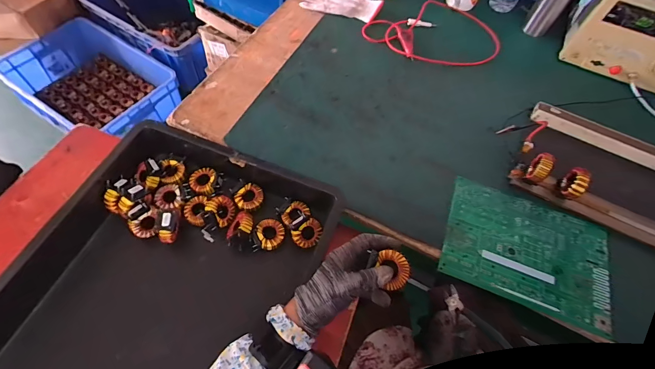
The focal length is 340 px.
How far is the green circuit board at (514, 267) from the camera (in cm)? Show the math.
Endpoints: (446, 224), (610, 288)
Physical span: about 27.9 cm
Apparent span = sqrt((610 - 446)^2 + (288 - 224)^2) = 176 px
Distance from the camera = focal length * physical span / apparent span = 340 * 27.9 / 176 = 53.9 cm
